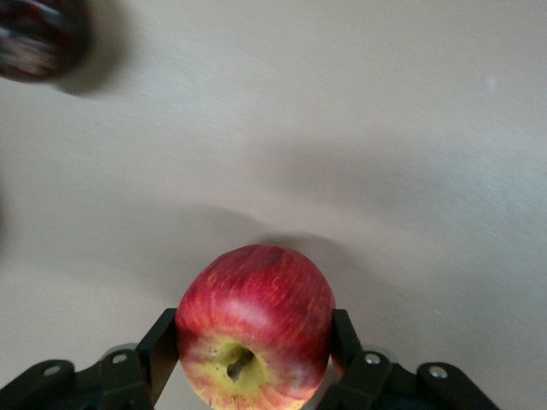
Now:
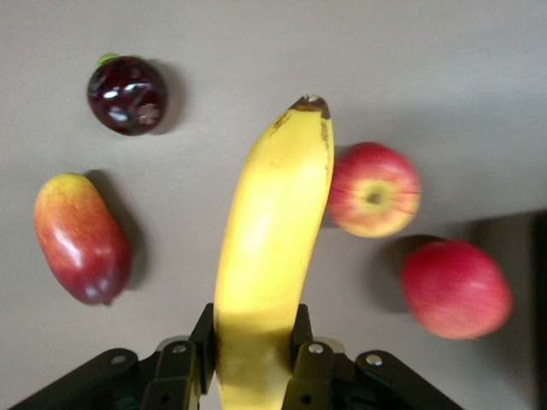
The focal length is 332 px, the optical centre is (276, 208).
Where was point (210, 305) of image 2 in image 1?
on the gripper
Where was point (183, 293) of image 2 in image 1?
[28, 321]
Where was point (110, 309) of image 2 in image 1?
out of view
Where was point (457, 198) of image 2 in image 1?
[439, 352]
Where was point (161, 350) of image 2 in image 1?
on the gripper
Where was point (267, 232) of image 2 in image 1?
out of view
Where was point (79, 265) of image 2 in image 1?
out of view
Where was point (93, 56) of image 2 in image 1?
out of view
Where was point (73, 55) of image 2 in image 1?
out of view
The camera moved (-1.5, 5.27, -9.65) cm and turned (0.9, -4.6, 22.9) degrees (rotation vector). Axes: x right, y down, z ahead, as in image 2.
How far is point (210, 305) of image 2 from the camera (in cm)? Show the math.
Same point in image 1: it moves with the camera, so can't triangulate
Estimated depth: about 15.7 cm
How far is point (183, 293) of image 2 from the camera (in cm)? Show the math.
Same point in image 1: (28, 321)
Lens distortion: small
With the camera's turn undone = (28, 321) rotated by (-0.9, 4.6, -22.9) degrees = (125, 400)
Disparity in y = 400 - 293 = 107 px
Pixels from centre = 400 - 208 = 192 px
Depth = (focal length * move down - pixels from centre * move ahead) / disparity = (332 * 5.27 - 192 * (-9.65)) / 107 = (1749.64 - (-1852.8)) / 107 = 3602.44 / 107 = 33.7 cm
